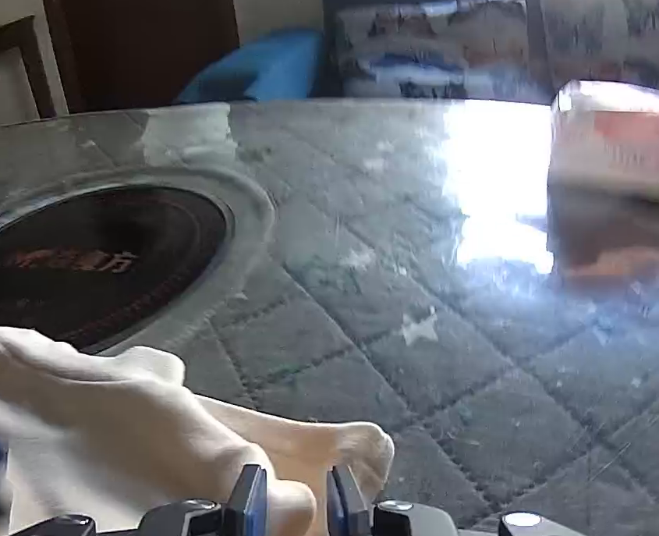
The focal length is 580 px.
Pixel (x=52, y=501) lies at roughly 16.9cm from the camera.
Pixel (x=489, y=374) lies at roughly 24.4cm from the camera.
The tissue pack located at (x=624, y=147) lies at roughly 37.3cm from the camera.
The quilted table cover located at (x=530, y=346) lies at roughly 25.9cm from the camera.
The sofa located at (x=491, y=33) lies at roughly 164.1cm from the camera.
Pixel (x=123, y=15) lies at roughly 226.0cm from the camera.
